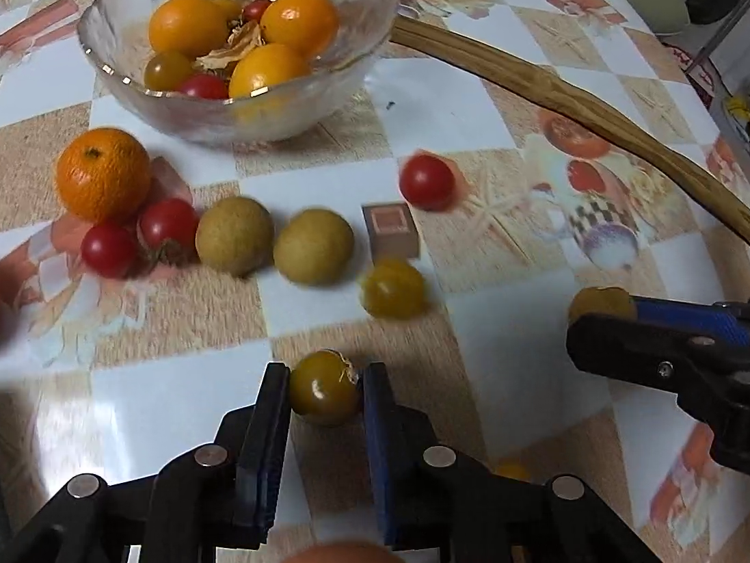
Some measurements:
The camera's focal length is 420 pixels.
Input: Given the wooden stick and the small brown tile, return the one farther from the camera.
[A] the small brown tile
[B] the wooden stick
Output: [B]
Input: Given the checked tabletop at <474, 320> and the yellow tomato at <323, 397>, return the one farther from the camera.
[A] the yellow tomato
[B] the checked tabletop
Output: [B]
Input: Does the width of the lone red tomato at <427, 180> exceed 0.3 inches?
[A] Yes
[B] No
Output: [A]
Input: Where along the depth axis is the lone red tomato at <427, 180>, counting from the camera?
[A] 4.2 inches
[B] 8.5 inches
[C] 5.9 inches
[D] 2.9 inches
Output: [C]
